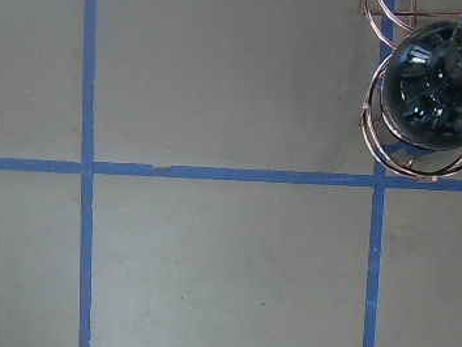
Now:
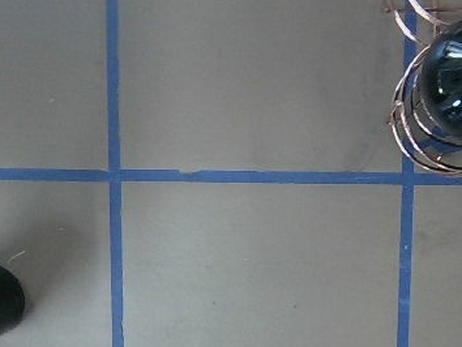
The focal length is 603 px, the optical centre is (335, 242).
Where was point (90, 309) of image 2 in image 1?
[58, 300]
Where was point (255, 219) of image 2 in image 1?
[225, 216]
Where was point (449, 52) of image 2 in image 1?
[413, 57]
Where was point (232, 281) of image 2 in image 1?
[201, 276]
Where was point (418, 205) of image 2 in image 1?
[388, 208]
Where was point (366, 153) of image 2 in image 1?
[338, 154]
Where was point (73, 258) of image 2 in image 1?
[43, 248]
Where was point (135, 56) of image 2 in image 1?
[110, 49]
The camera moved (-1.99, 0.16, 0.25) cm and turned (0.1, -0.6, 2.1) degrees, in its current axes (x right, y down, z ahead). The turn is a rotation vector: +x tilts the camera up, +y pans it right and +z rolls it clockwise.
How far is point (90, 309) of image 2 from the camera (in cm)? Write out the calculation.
Match in image 1: (58, 300)
Lens distortion: small
Without the rotation = (58, 300) rotated by (-0.1, 0.6, -2.1) degrees = (68, 311)
Disparity in x = 68 - 90 = -22 px
Pixels from centre = 68 - 335 = -267 px
Depth = (focal length * move right - pixels from centre * move ahead) / disparity = (603 * (-1.99) - (-267) * 0.25) / (-22) = (-1199.97 - (-66.75)) / (-22) = -1133.22 / (-22) = 51.5 cm
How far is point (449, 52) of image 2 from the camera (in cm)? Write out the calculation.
Match in image 1: (413, 57)
Lens distortion: small
Without the rotation = (413, 57) rotated by (-0.1, 0.6, -2.1) degrees = (413, 55)
Disparity in x = 413 - 449 = -36 px
Pixels from centre = 413 - 335 = 78 px
Depth = (focal length * move right - pixels from centre * move ahead) / disparity = (603 * (-1.99) - 78 * 0.25) / (-36) = (-1199.97 - 19.5) / (-36) = -1219.47 / (-36) = 33.9 cm
